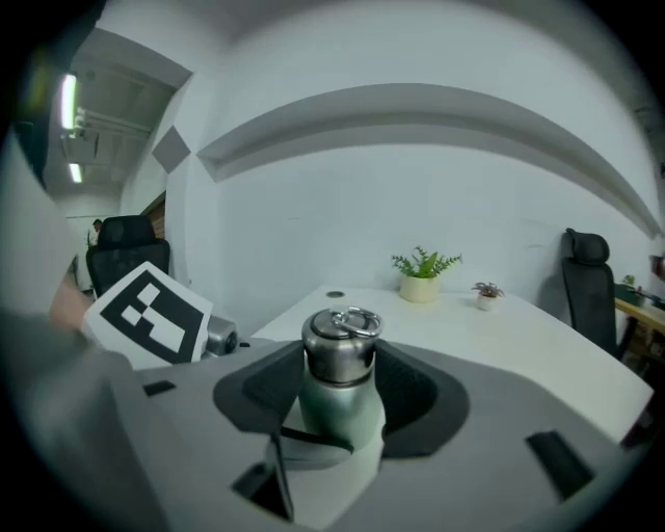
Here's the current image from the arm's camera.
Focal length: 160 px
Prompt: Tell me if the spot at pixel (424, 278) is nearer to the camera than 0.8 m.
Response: Yes

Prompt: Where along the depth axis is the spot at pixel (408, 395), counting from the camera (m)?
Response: 0.064

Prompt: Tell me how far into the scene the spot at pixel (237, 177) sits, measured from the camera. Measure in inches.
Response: 27.5

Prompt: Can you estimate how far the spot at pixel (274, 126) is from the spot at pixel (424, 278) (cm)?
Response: 85.5

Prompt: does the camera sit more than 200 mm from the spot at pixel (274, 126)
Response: Yes

